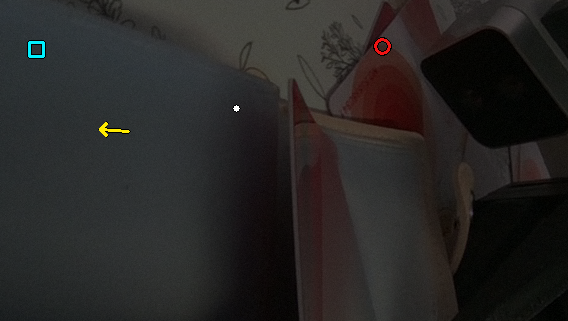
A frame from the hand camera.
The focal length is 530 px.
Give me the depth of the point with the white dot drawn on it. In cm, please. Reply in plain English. Along the camera's viewing axis, the point with the white dot drawn on it is 11.0 cm out.
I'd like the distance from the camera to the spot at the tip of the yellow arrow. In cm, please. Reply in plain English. The distance from the camera to the spot at the tip of the yellow arrow is 8.6 cm.
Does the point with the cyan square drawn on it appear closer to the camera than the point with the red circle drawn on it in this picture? Yep.
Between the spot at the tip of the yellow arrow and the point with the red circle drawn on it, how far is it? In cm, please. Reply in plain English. A string stretched from the point with the red circle drawn on it to the spot at the tip of the yellow arrow would measure 10.6 cm.
